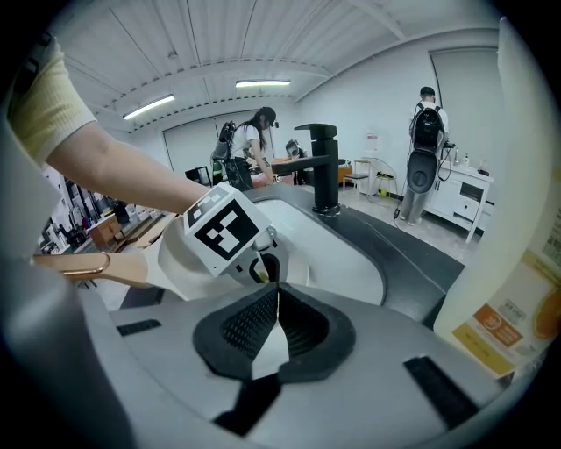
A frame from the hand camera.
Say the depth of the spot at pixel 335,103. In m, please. 2.422 m
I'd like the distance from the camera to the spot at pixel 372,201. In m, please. 2.058 m
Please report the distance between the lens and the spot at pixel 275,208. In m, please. 0.430 m
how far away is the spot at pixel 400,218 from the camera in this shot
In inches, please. 58.0 in
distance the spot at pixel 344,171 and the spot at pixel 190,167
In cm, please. 449.0 cm
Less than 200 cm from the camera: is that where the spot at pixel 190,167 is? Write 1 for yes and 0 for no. 0
